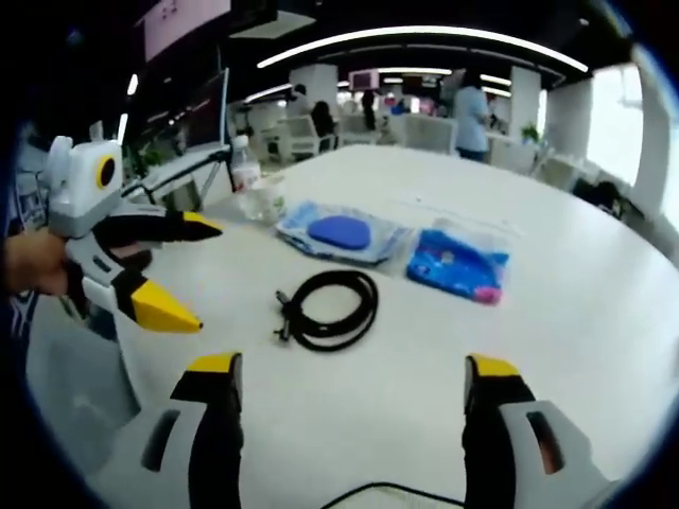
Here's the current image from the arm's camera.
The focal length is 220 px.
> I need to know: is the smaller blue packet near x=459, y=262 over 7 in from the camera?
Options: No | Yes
Yes
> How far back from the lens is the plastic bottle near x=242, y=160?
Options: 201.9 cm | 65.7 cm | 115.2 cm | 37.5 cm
37.5 cm
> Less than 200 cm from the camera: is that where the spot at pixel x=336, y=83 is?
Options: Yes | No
No
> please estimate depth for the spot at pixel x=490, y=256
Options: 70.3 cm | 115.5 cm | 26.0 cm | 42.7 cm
26.0 cm
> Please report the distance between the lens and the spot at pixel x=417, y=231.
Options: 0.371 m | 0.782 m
0.371 m
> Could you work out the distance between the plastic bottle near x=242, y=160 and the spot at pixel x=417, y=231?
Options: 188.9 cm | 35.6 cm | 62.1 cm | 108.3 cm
35.6 cm
